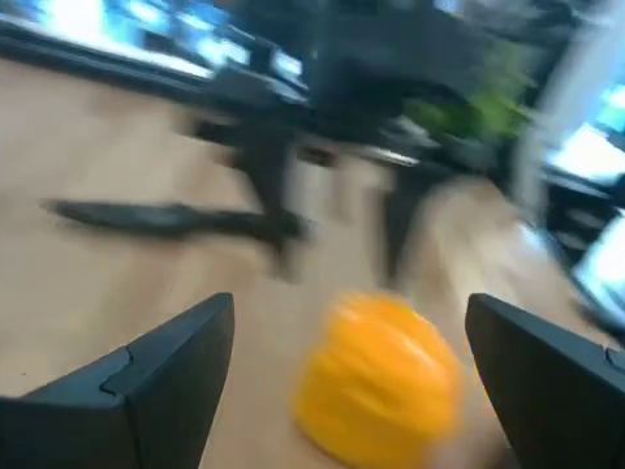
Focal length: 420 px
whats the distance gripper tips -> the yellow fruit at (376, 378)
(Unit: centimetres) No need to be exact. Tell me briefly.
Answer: My estimate: 8 cm.
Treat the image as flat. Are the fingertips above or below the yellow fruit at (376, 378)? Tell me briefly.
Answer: The fingertips appear above the yellow fruit at (376, 378) in the image.
